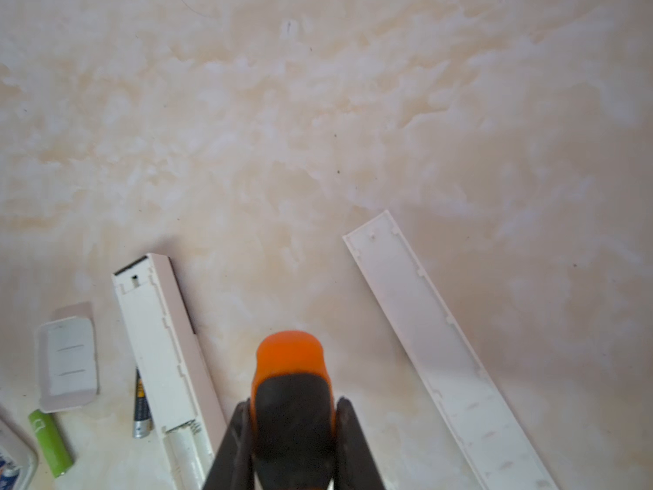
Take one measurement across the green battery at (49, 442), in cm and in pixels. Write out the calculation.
Real size ≈ 4.4 cm
Edge pixels: (35, 410), (64, 473)
Apparent size = √((64 - 35)² + (473 - 410)²) = 69 px
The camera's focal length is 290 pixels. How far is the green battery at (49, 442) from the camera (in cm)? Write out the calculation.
Depth = focal length × real size / apparent size = 290 × 4.4 / 69 = 18.5 cm
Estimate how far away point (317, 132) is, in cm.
18.3
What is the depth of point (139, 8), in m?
0.230
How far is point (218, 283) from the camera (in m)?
0.187
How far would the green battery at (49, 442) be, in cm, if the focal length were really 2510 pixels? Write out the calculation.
Depth = focal length × real size / apparent size = 2510 × 4.4 / 69 = 160.1 cm
